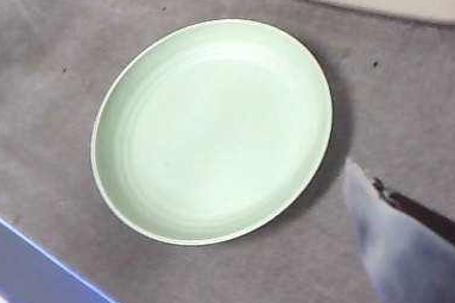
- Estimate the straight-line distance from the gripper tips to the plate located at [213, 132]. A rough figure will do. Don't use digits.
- thirty-one centimetres
